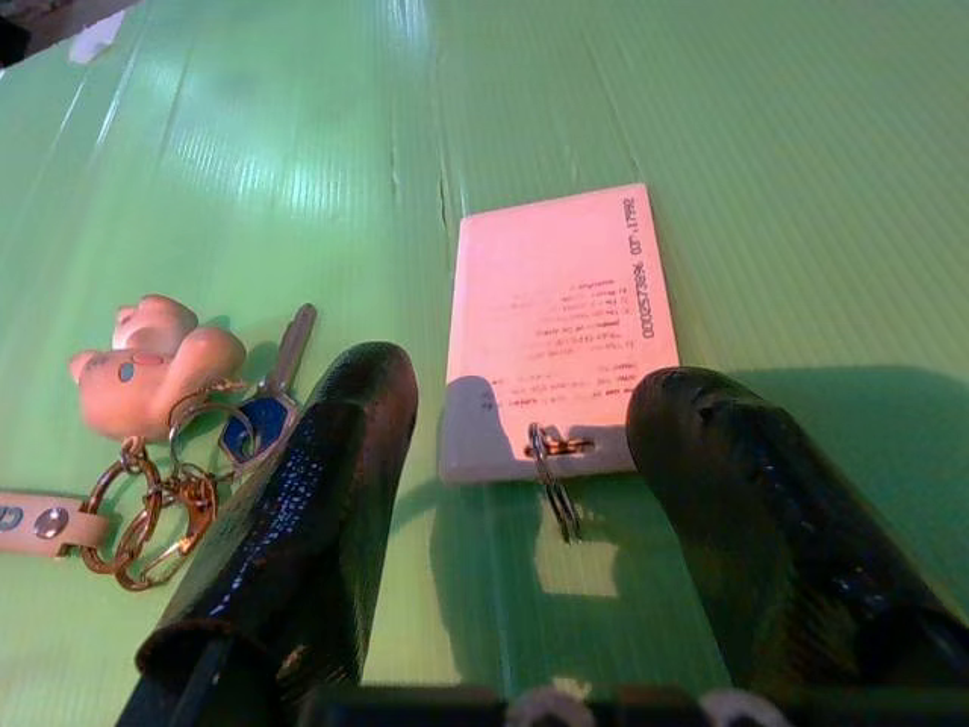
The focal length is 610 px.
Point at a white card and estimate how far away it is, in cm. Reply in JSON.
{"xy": [557, 329], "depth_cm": 13.4}
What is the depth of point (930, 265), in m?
0.12
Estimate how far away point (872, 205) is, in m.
0.13
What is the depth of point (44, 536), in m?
0.15
